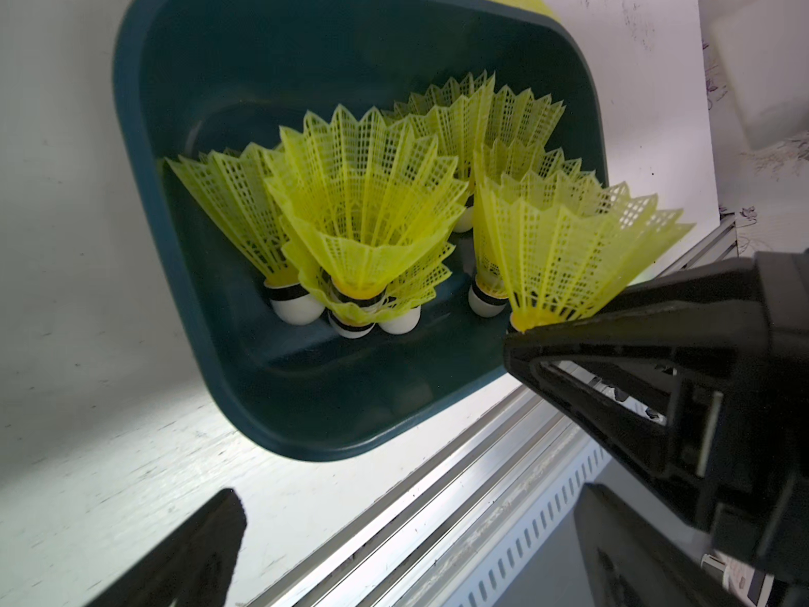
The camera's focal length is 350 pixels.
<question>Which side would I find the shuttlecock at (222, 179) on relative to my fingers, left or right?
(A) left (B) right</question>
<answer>(A) left</answer>
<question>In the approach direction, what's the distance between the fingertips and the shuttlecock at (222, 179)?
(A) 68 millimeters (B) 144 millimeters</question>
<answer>(A) 68 millimeters</answer>
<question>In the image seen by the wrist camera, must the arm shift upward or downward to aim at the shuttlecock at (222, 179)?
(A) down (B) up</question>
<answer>(B) up</answer>
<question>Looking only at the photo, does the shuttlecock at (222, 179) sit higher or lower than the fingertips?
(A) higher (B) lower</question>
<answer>(A) higher</answer>
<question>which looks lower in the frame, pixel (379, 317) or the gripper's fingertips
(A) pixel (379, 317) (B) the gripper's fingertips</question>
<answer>(B) the gripper's fingertips</answer>
